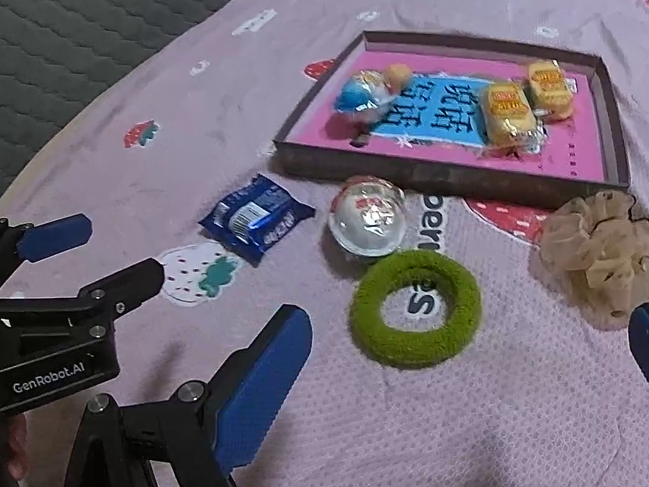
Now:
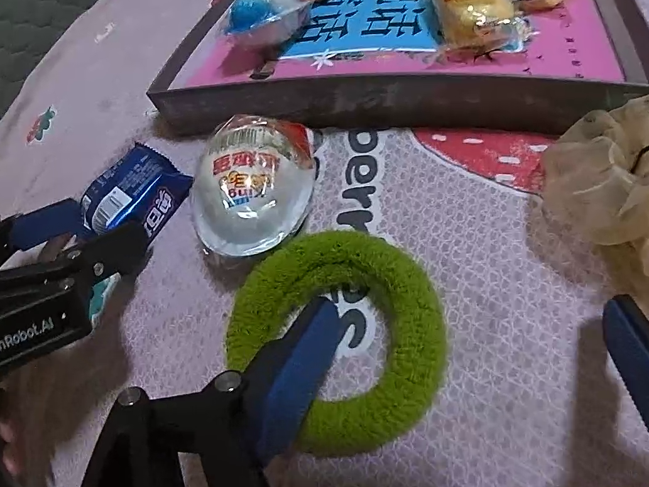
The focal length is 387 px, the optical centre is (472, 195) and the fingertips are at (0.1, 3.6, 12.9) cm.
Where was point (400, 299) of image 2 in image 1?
[460, 285]
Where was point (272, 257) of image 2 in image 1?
[387, 259]
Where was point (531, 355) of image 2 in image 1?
[525, 325]
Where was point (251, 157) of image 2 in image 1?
[380, 202]
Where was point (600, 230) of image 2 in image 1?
[567, 262]
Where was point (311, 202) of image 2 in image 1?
[400, 234]
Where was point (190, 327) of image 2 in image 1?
[315, 297]
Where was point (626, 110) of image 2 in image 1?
[595, 198]
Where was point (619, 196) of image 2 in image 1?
[579, 245]
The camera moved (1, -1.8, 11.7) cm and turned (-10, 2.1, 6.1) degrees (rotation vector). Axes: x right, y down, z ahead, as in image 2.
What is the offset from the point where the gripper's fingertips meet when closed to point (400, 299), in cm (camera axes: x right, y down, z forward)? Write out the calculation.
In image 1: (460, 285)
Lens distortion: small
Corrected for the turn = (460, 285) rotated by (10, -2.1, -6.1) degrees = (452, 218)
Parallax in y = 218 - 299 = -81 px
Pixels from centre = 218 - 195 = 23 px
Depth = (focal length · move down - pixels from centre · move ahead) / parallax = (387 · (-1.8) - 23 · 11.7) / (-81) = (-696.6 - 269.1) / (-81) = -965.7 / (-81) = 11.9 cm
Right of the camera = (x - centre x) · depth / focal length = (400 - 472) · 11.9 / 387 = -2.2 cm
Down from the camera = (y - centre y) · depth / focal length = (299 - 195) · 11.9 / 387 = 3.2 cm
From the fingertips = (right, down, depth) - fingertips = (-2.2, 3.2, 11.9) - (0.1, 3.6, 12.9) = (-2.3, -0.4, -1.0) cm
Between the fingers? maybe
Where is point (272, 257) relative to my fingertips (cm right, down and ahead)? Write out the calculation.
In image 1: (387, 259)
Lens distortion: too large to triangulate
Depth ≈ 12.1 cm
Right of the camera ≈ -7.0 cm
Down from the camera ≈ 2.2 cm
From the fingertips = (right, down, depth) - fingertips = (-7.0, 2.2, 12.1) - (0.1, 3.6, 12.9) = (-7.1, -1.4, -0.8) cm
Between the fingers? no
